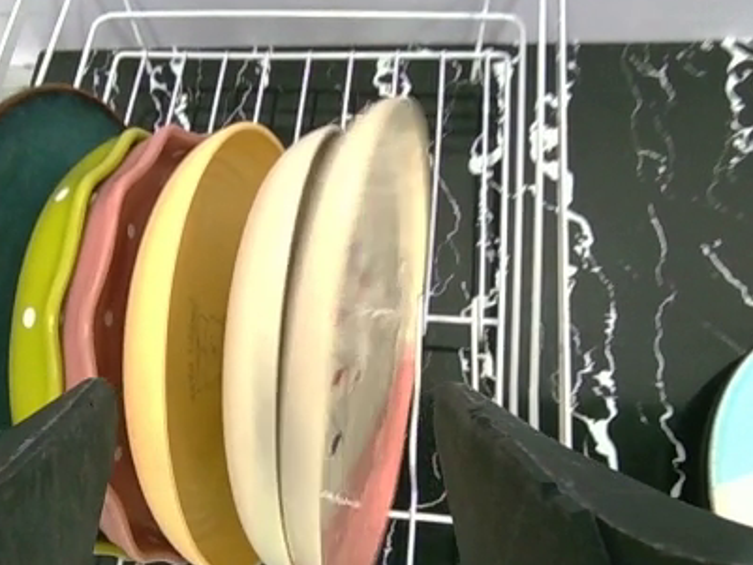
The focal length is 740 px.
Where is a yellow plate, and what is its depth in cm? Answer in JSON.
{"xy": [184, 340], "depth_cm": 24.7}
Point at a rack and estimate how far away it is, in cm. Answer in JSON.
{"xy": [513, 77], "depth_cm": 49.5}
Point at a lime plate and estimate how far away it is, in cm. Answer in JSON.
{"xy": [47, 293], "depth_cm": 25.3}
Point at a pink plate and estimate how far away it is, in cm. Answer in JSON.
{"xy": [104, 293], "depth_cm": 25.3}
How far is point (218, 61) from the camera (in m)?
0.53
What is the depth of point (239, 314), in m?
0.24
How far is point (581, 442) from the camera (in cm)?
39.8
